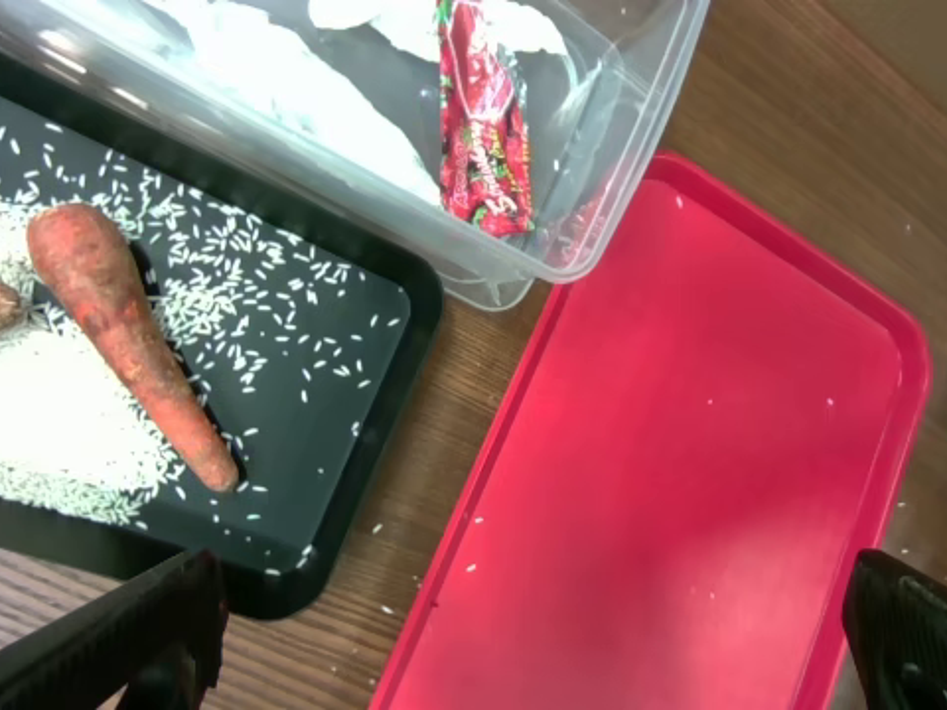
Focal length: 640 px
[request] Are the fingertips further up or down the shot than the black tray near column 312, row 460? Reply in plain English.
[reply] In the shot, the fingertips appear further down.
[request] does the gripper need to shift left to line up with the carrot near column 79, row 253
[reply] yes
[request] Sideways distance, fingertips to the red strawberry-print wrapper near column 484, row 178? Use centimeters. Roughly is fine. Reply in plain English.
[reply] The side offset from the fingertips to the red strawberry-print wrapper near column 484, row 178 works out to 3 centimeters left.
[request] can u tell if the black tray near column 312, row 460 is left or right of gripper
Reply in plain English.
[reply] The lateral correction needed for the black tray near column 312, row 460 is to the left.
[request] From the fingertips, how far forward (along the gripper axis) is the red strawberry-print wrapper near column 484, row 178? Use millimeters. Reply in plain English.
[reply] Projected onto the approach axis, the distance from the fingertips to the red strawberry-print wrapper near column 484, row 178 comes to 294 millimeters.
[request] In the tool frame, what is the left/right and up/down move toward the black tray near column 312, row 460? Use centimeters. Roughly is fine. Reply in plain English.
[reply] The in-plane displacement from the gripper axis to the black tray near column 312, row 460 amounts to 12 centimeters left and 12 centimeters down.
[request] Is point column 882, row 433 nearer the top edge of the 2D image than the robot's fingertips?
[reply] Yes.
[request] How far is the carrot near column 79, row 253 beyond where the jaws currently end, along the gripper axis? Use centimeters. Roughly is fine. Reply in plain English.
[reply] Along where the gripper points, the separation between its tips and the carrot near column 79, row 253 is 19 centimeters.
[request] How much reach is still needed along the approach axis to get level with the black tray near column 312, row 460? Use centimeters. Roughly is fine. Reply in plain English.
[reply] The axial distance from the jaws to the black tray near column 312, row 460 is 21 centimeters.
